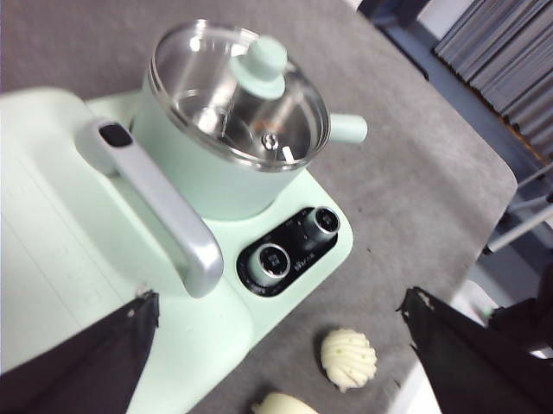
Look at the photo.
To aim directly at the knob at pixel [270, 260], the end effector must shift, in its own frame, down.
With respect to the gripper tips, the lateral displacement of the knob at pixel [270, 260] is 1.2 cm to the left.
